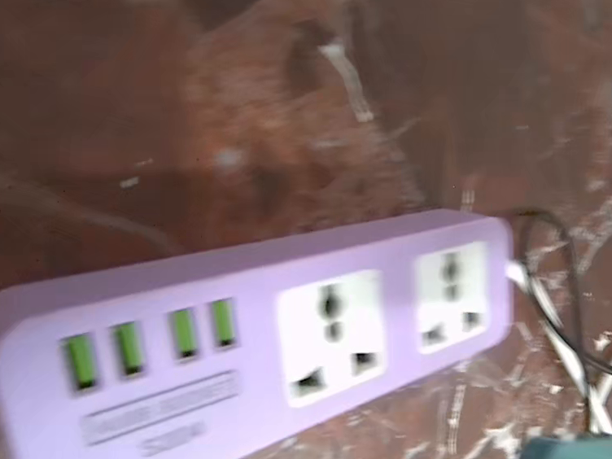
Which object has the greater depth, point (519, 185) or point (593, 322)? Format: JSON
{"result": "point (593, 322)"}

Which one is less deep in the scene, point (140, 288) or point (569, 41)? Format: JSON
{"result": "point (140, 288)"}

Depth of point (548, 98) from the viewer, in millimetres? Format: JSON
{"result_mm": 251}

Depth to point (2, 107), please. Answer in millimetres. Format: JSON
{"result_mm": 157}

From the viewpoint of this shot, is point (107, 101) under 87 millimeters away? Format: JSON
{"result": false}

